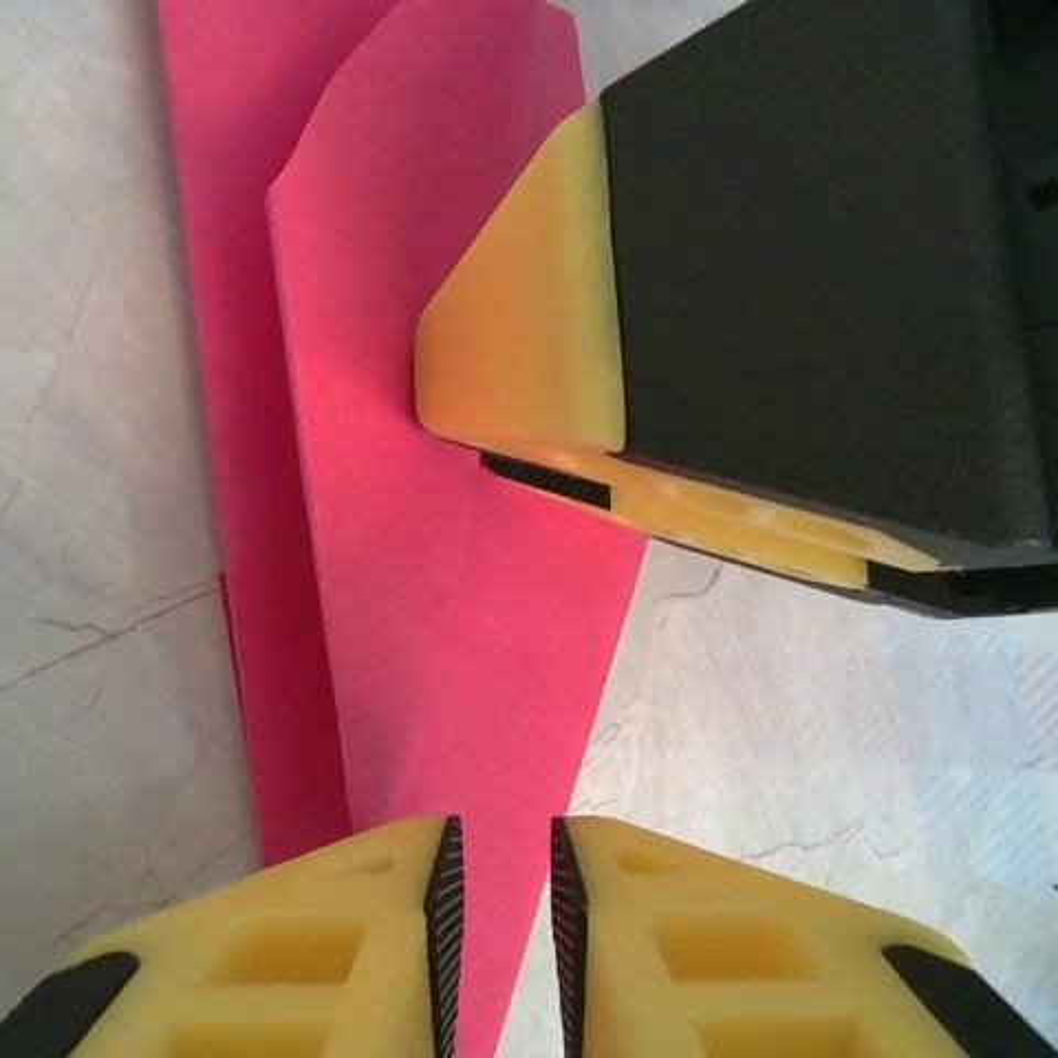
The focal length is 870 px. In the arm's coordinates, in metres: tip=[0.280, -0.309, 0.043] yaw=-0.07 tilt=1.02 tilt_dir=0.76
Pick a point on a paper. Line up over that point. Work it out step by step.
Paper: at (446, 596)
Where the gripper would land: (353, 840)
Gap right in the image: about 0.012 m
Gap up in the image: about 0.032 m
Image right, in the arm's axes = (cos(yaw), sin(yaw)) = (cos(-0.07), sin(-0.07)) = (0.998, -0.070)
Image up, in the arm's axes = (-sin(yaw), cos(yaw)) = (0.070, 0.998)
Move = gap right * image right + gap up * image up = 0.012 * (0.998, -0.070) + 0.032 * (0.070, 0.998) = (0.014, 0.031) m
Target = tip + move = (0.280, -0.309) + (0.014, 0.031) = (0.294, -0.278) m
Length of the move = sqrt(0.014^2 + 0.031^2) = 0.034 m
Lined up before the move (within 0.02 m)? 0.034 >= 0.02, so no
